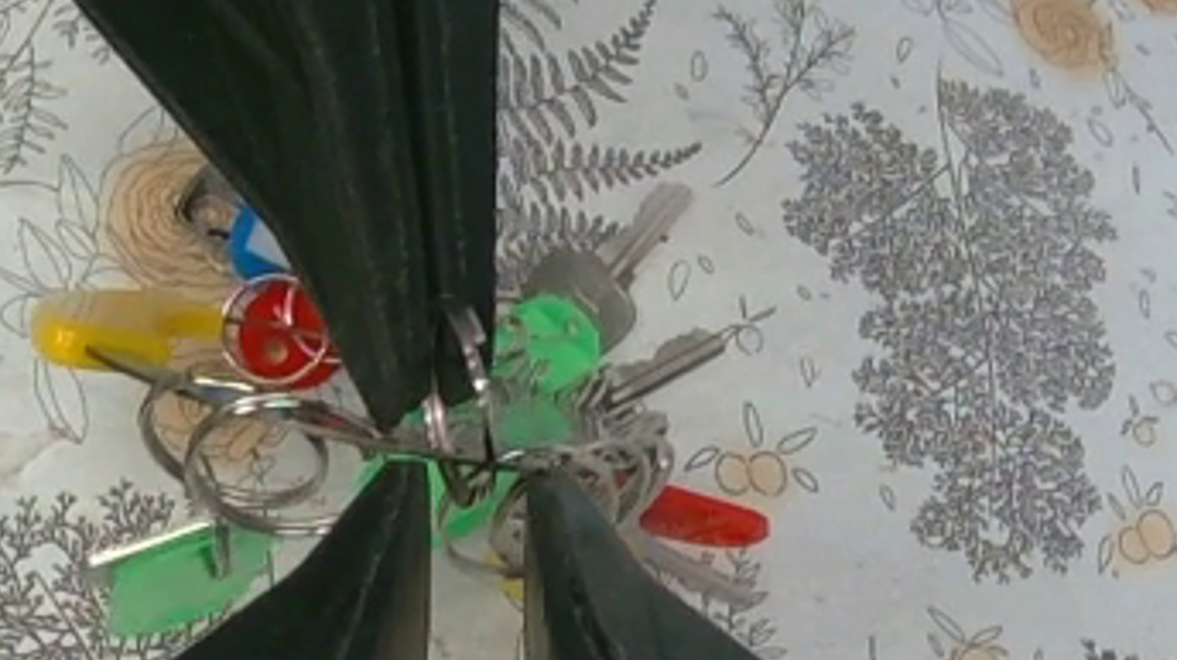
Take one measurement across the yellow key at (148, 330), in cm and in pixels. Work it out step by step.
True size ≈ 3.7 cm
Endpoints: (32, 330), (220, 330)
Size in the image = 220 - 32 = 188 px
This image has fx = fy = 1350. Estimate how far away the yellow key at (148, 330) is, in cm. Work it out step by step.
Distance = focal length * true size / size in the image = 1350 * 3.7 / 188 = 26.6 cm
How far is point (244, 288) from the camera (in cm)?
27.8
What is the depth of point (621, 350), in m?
0.294
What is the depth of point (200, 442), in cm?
26.6
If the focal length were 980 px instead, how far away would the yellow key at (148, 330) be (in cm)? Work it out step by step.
Distance = focal length * true size / size in the image = 980 * 3.7 / 188 = 19.3 cm
